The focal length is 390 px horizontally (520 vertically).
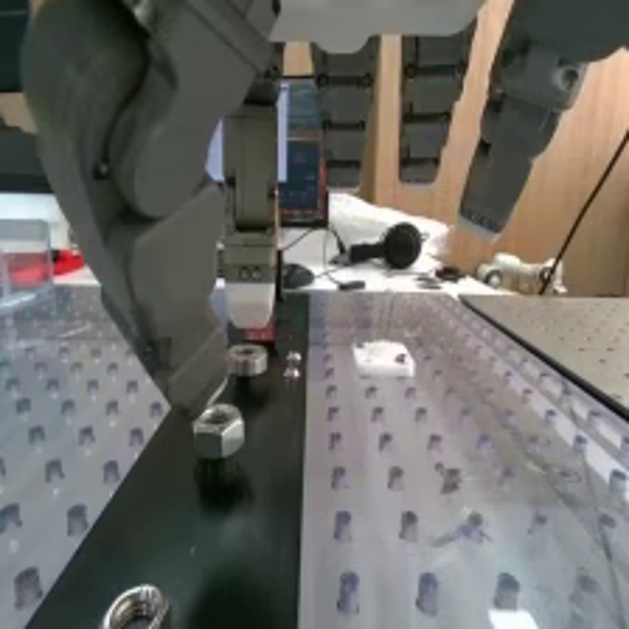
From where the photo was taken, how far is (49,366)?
260 mm

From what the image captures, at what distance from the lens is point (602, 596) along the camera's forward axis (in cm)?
11.6

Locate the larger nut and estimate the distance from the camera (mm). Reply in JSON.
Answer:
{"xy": [217, 433], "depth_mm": 146}

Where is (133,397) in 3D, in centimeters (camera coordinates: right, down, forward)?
(-10.8, 3.7, 22.3)

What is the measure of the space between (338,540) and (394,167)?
266.8 cm

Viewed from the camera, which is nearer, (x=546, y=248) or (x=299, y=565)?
(x=299, y=565)

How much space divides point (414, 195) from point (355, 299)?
2.379 m

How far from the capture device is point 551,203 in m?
2.749

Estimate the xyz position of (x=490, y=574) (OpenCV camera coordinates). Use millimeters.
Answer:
(55, 63, 122)

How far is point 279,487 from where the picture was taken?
149 millimetres

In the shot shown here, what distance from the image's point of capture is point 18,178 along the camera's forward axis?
117.3cm

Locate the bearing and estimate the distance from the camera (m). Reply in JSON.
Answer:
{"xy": [248, 360], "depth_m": 0.208}

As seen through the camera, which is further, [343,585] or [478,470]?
[478,470]

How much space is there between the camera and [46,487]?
0.154 metres

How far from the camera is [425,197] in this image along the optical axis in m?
2.665

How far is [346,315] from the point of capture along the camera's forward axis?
0.381 metres

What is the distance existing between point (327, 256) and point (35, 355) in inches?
39.33

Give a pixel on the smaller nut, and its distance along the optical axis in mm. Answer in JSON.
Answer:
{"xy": [136, 607], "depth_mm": 86}

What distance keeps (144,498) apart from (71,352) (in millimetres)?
188

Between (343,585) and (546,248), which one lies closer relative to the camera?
(343,585)
